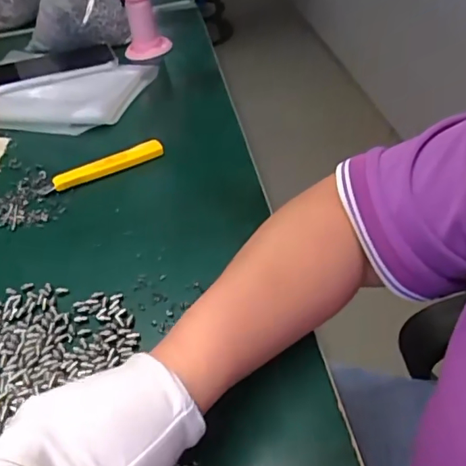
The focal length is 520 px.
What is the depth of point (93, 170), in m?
0.516
